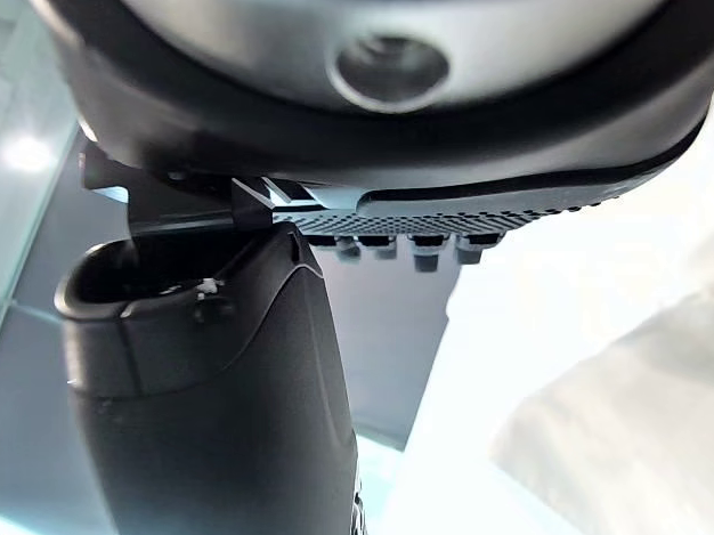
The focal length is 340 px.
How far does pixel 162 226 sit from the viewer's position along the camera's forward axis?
6.6 centimetres

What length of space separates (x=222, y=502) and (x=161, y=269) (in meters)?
0.042

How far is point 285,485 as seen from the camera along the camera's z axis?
0.217ft

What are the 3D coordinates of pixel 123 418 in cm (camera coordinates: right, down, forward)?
(-3.5, 2.3, 5.2)

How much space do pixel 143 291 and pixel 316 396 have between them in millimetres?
40

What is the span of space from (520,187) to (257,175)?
0.160ft

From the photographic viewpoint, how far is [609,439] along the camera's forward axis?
25.4 cm

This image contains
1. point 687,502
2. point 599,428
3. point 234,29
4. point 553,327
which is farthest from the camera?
point 553,327

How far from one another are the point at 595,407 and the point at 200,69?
347 mm

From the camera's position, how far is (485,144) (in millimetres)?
53

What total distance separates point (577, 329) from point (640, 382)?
84 mm

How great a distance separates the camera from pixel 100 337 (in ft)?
0.160

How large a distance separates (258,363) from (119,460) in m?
0.025

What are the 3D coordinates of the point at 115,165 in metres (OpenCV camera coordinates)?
(-0.046, -0.019, 0.067)

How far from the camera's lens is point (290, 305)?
0.222ft

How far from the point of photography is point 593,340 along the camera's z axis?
0.295 metres

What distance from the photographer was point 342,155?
58 millimetres

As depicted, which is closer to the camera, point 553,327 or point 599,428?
point 599,428

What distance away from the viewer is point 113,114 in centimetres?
5.5

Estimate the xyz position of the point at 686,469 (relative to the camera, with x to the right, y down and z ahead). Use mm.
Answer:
(194, 119, 191)

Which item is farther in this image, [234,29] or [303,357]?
[303,357]

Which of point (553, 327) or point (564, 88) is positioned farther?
point (553, 327)

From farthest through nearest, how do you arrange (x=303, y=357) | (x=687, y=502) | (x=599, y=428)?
(x=599, y=428), (x=687, y=502), (x=303, y=357)
